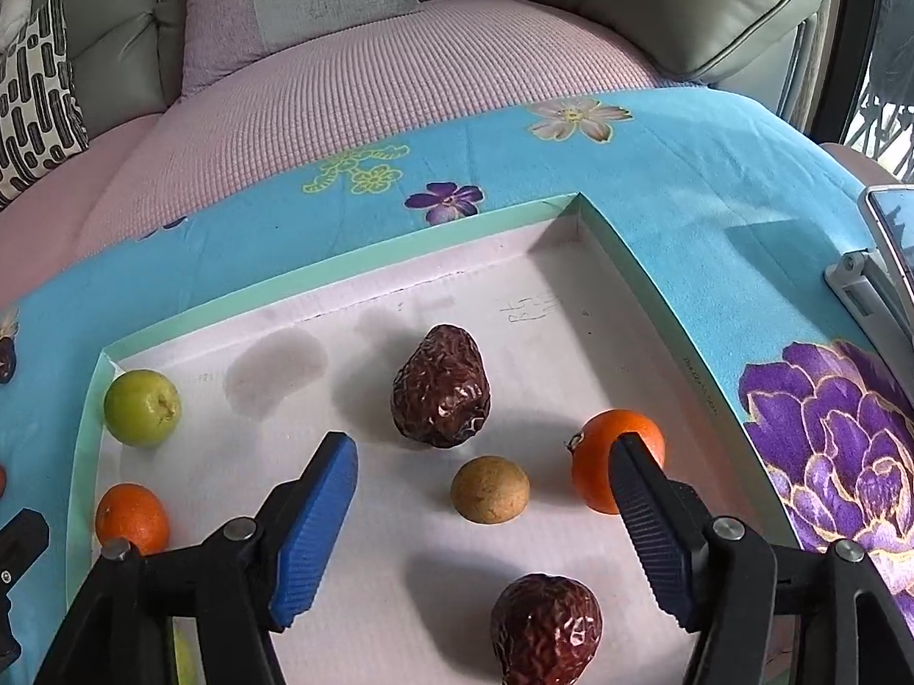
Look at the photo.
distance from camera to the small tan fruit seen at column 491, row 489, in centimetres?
Roughly 14.3 cm from the viewpoint.

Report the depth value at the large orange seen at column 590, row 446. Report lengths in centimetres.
About 14.1 cm from the camera.

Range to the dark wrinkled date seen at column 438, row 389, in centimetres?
15.7 cm from the camera.

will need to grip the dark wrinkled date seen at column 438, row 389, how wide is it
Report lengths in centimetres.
Best guess: 3.7 cm.

